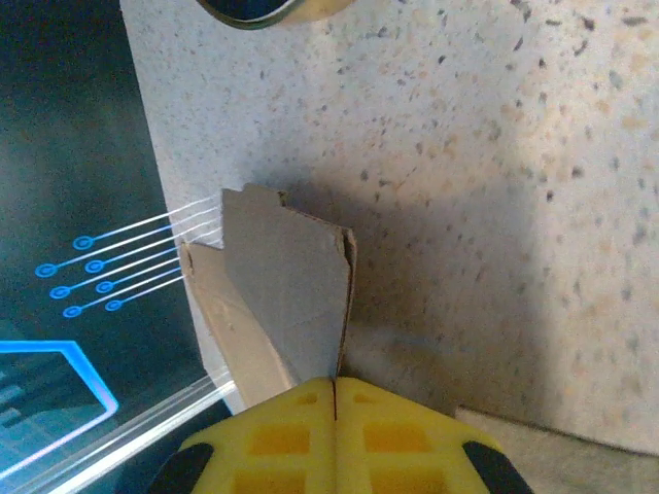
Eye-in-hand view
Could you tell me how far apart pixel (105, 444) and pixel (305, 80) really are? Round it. 72 cm
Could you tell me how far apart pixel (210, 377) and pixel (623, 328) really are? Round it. 74 cm
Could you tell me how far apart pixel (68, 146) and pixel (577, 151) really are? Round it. 36 cm
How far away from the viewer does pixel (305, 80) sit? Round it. 15 cm
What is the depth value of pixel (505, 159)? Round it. 10 cm
